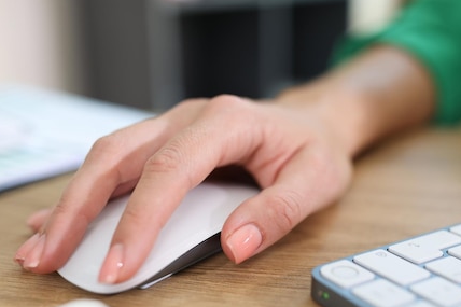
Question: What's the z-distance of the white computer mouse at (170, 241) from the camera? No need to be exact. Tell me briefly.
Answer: The range from the camera to the white computer mouse at (170, 241) is 24 centimeters.

